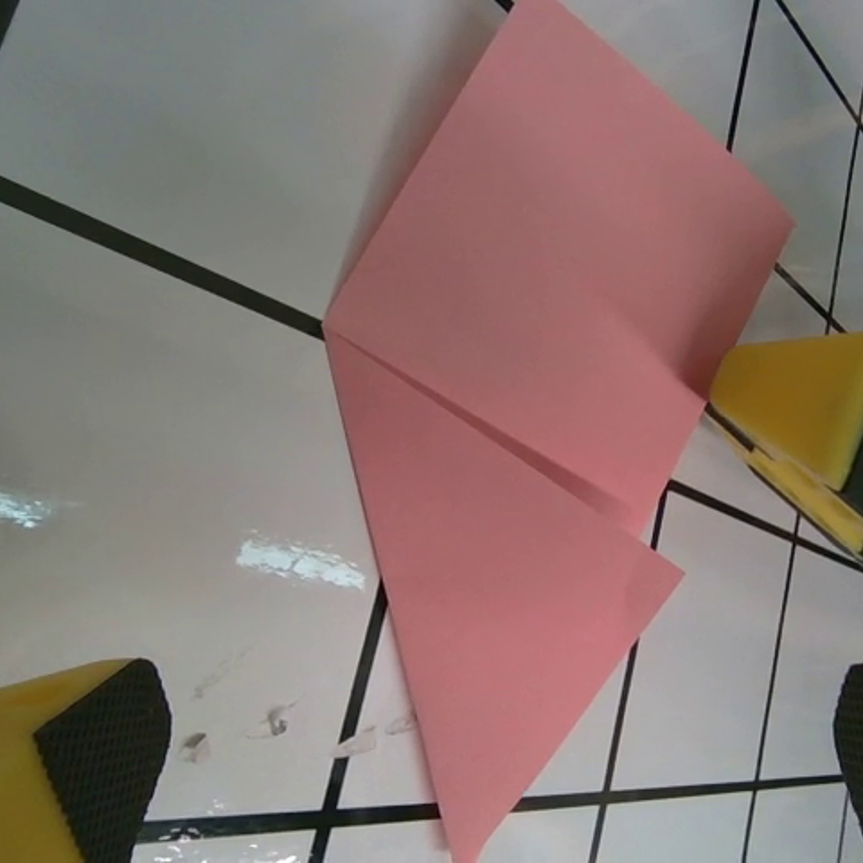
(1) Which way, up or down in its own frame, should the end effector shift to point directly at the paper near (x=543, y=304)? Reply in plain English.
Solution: To aim directly at the paper near (x=543, y=304), the end effector must shift, in its own frame, up.
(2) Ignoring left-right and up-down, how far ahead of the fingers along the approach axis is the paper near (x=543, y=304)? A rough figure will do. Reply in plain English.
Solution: The approach-axis offset between the TCP and the paper near (x=543, y=304) is 4 inches.
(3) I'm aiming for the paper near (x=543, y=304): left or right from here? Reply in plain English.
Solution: The lateral correction needed for the paper near (x=543, y=304) is to the right.
